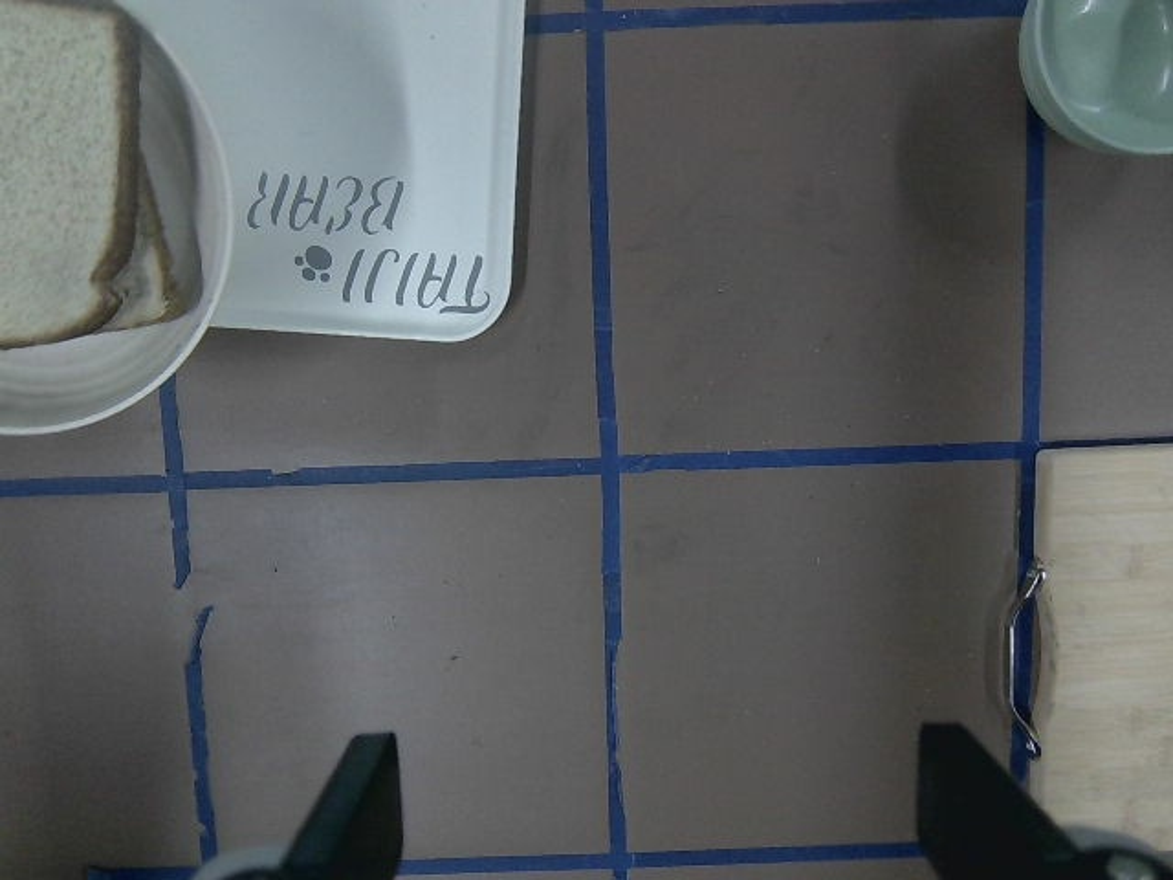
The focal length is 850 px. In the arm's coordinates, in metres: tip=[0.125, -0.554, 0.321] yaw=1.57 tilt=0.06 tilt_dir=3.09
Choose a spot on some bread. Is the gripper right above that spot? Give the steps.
Bread: pixel (66, 54)
Where the gripper would land: (612, 510)
Error right in the picture ≈ -0.232 m
Error up in the picture ≈ 0.217 m
Picture right, in the arm's axes = (cos(yaw), sin(yaw)) = (cos(1.57), sin(1.57)) = (0.001, 1.000)
Picture up, in the arm's axes = (-sin(yaw), cos(yaw)) = (-1.000, 0.001)
Move = error right × picture right + error up × picture up = -0.232 × (0.001, 1.000) + 0.217 × (-1.000, 0.001) = (-0.217, -0.232) m
New position = tip + move = (0.125, -0.554) + (-0.217, -0.232) = (-0.092, -0.786) m
Distance to move = √((-0.217)² + (-0.232)²) = 0.318 m
Lined up (within 0.02 m)? 0.318 ≥ 0.02, so no
